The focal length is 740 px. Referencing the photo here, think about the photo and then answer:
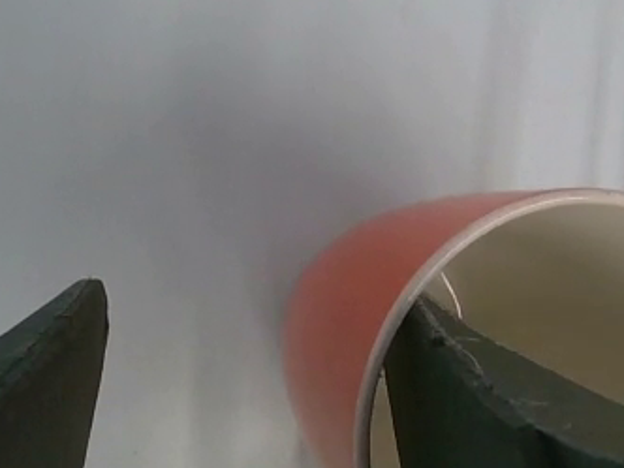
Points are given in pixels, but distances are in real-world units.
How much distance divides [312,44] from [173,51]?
41mm

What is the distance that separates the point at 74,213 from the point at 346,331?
95 millimetres

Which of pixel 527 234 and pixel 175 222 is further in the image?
pixel 175 222

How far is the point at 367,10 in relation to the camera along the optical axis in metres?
0.221

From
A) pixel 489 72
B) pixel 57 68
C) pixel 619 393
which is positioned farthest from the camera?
pixel 489 72

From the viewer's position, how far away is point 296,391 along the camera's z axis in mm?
201

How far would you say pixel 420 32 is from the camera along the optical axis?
0.226m

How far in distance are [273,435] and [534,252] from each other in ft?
0.305

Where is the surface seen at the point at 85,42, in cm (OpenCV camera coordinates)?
(-6.3, -5.4, 19.9)

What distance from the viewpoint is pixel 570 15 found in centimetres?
23.9

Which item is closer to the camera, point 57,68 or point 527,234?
point 527,234

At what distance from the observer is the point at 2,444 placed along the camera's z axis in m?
0.089

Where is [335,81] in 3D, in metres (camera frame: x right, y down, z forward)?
(0.007, -0.045, 0.219)

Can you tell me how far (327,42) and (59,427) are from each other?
143mm

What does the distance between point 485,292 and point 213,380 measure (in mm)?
81

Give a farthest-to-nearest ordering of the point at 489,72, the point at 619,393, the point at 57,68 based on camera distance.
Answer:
1. the point at 489,72
2. the point at 57,68
3. the point at 619,393

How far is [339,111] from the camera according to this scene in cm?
22.0

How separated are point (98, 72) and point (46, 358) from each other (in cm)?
11.6

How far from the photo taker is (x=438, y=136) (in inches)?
9.00

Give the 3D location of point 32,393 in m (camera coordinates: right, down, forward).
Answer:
(-0.039, 0.022, 0.100)

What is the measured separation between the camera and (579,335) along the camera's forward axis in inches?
6.81

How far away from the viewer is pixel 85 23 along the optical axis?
0.199 meters

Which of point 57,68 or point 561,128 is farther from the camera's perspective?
point 561,128
